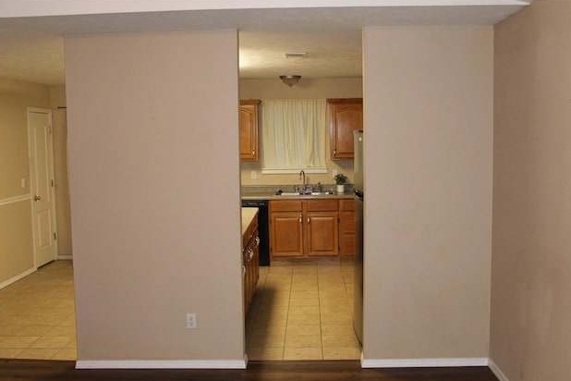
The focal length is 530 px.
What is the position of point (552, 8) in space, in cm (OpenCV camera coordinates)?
(135, -92, 270)

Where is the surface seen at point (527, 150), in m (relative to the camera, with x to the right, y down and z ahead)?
(1.37, -0.23, 3.03)

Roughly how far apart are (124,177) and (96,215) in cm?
34

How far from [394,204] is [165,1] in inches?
76.2

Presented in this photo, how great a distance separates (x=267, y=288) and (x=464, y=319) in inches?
101

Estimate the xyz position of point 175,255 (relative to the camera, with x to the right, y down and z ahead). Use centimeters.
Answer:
(-77, 45, 373)

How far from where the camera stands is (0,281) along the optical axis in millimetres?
5861

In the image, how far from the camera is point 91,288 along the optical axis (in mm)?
3800

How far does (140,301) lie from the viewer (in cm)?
378

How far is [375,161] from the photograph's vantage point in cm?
360

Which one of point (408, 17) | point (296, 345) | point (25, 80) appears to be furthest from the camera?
point (25, 80)

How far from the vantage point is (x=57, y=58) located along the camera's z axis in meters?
4.67

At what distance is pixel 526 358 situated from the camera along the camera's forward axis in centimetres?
308

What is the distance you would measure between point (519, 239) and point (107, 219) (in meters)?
2.70

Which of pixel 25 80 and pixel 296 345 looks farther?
pixel 25 80

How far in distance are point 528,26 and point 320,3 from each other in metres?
1.17

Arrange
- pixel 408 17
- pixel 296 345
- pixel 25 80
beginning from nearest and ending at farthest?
pixel 408 17
pixel 296 345
pixel 25 80

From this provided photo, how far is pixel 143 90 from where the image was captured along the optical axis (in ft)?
11.9

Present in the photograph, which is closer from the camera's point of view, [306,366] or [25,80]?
[306,366]

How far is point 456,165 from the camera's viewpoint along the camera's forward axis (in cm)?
359

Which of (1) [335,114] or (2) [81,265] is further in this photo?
(1) [335,114]

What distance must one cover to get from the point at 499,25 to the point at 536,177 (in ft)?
3.60

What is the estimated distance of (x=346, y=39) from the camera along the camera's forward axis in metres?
4.06
